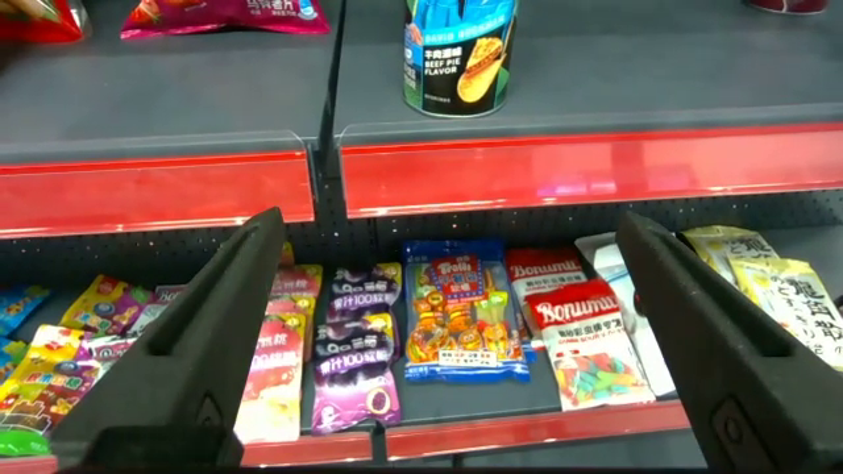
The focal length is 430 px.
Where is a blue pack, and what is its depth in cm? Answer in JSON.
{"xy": [464, 341], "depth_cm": 57.9}
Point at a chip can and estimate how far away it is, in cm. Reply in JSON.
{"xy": [457, 30], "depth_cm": 22.0}
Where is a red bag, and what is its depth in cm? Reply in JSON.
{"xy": [36, 20], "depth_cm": 35.0}
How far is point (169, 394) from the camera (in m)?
0.07
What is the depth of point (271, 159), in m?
0.24
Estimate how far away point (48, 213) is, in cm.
23.9
